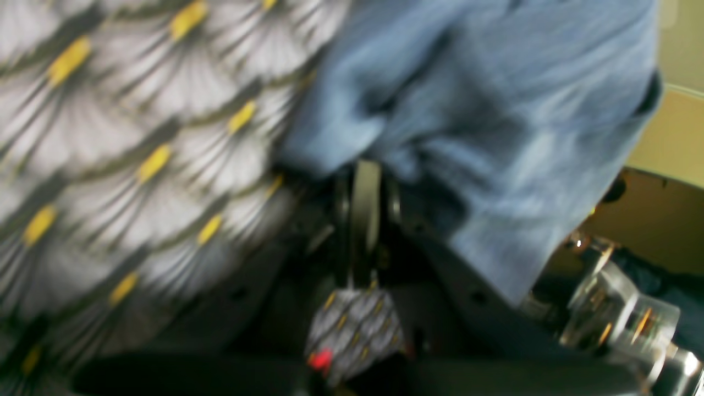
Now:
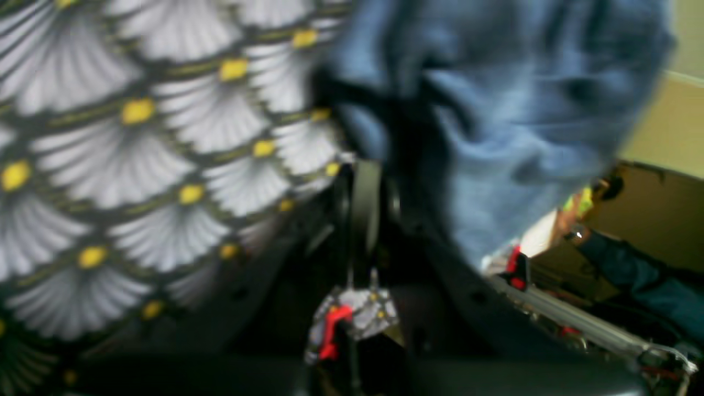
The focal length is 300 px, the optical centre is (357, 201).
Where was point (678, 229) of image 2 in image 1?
[683, 233]
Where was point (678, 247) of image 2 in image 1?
[682, 251]
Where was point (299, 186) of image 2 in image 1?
hidden
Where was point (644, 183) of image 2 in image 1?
[648, 187]
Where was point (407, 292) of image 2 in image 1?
on the gripper
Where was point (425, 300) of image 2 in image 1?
on the gripper
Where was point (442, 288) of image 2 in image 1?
on the gripper
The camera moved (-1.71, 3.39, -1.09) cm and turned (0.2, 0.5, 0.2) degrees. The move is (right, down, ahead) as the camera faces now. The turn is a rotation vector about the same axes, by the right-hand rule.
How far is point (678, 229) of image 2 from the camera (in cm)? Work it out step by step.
In image 1: (683, 233)
Lens distortion: too large to triangulate
Depth by eye ≈ 252.8 cm
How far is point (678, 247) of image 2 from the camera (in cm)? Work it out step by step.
In image 1: (682, 251)
Lens distortion: too large to triangulate
Depth by eye ≈ 248.8 cm
